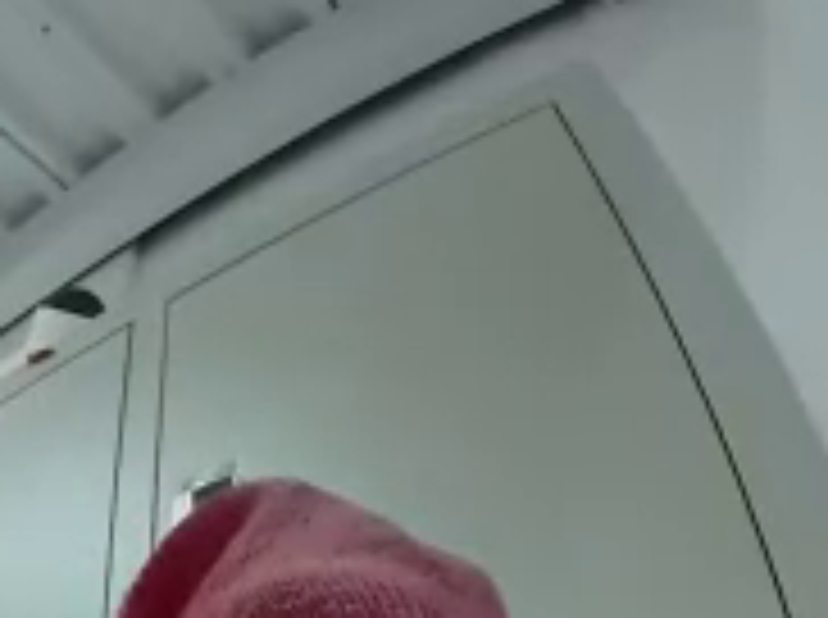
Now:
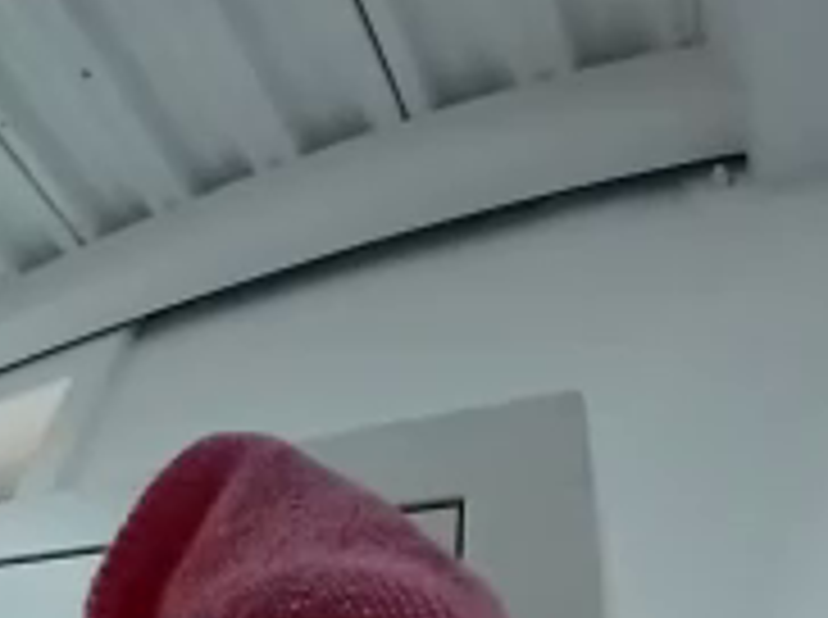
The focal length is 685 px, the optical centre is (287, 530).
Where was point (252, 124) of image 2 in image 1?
[202, 43]
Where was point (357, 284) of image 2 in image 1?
[330, 154]
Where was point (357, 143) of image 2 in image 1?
[297, 38]
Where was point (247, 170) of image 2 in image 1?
[205, 84]
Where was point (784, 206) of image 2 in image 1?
[668, 14]
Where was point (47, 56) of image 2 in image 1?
[6, 24]
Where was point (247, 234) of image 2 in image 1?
[224, 135]
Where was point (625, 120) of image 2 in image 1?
out of view
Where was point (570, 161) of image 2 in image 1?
[485, 13]
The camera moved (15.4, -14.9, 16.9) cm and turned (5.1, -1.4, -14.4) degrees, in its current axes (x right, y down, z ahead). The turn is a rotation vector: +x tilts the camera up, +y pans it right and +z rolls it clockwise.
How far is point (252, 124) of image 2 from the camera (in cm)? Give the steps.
Same point in image 1: (202, 43)
Lens distortion: too large to triangulate
Depth ≈ 111.1 cm
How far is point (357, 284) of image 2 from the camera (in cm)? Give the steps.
Same point in image 1: (330, 154)
Lens distortion: too large to triangulate
Depth ≈ 106.1 cm
